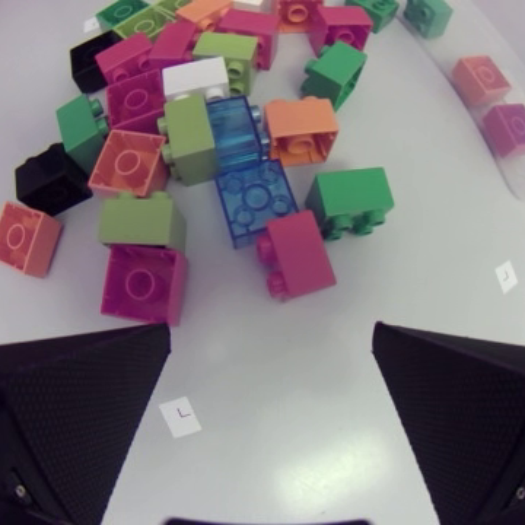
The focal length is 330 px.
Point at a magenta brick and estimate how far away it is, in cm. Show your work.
Position in the image: (299, 254)
Edges: (279, 217), (305, 293)
Span in pixels = √((305 - 279)² + (293 - 217)²) = 80 px
Actual span ≈ 3.1 cm
Distance from the camera = focal length × actual span / span in pixels = 330 × 3.1 / 80 = 12.8 cm
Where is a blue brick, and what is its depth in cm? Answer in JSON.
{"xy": [250, 190], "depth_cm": 14.4}
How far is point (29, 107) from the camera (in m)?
0.170
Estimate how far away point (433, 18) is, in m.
0.174
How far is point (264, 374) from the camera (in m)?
0.145
